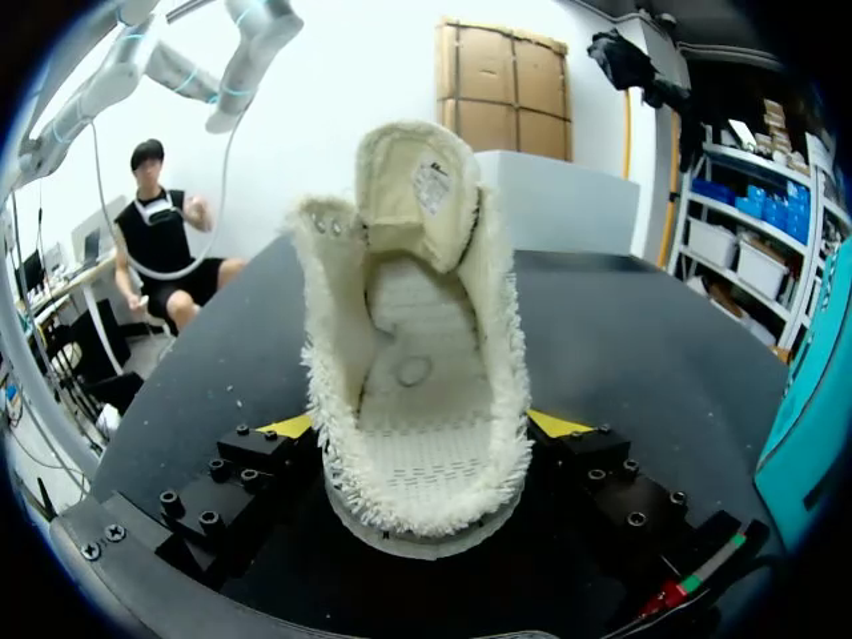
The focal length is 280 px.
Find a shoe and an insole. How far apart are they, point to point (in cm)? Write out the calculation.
Shoe: at (418, 382), depth: about 13.2 cm
Insole: at (424, 420), depth: about 11.3 cm
Gap in the image plane: about 1.2 cm
Depth gap = 13.2 - 11.3 = 1.9 cm
Straight-line distance = sqrt(gap in the image plane^2 + depth gap^2) = sqrt(1.2^2 + 1.9^2) = 2.2 cm
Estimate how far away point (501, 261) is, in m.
0.100
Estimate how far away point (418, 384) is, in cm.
13.1
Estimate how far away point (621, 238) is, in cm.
40.1
